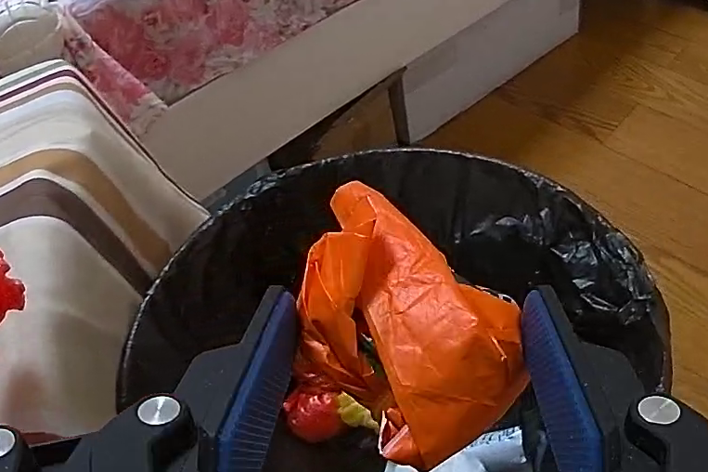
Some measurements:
Prompt: the orange wrapper at (x=448, y=346) how wide
[a] 5.1 cm
[b] 3.4 cm
Response: [b]

